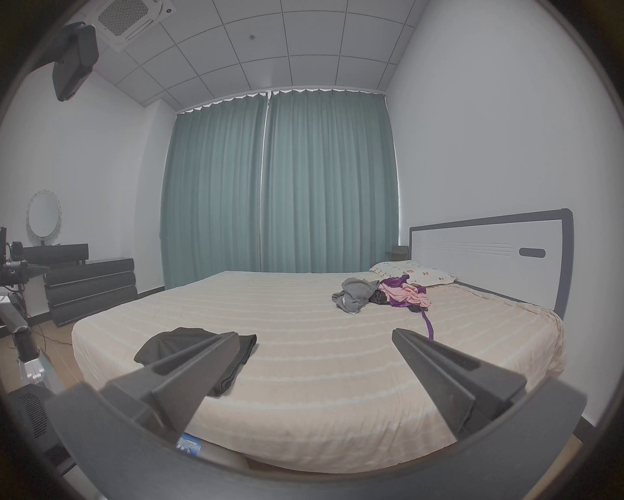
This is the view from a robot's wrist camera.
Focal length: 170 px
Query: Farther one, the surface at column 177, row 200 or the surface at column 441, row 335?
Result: surface at column 177, row 200
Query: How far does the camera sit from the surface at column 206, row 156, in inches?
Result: 75.1
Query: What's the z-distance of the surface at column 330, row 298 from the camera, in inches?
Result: 34.4
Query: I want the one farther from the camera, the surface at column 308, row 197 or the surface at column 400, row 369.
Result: surface at column 308, row 197
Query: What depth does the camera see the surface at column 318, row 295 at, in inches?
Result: 36.6
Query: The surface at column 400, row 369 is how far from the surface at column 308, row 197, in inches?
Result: 72.9
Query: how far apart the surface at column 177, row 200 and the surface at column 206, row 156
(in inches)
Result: 29.2
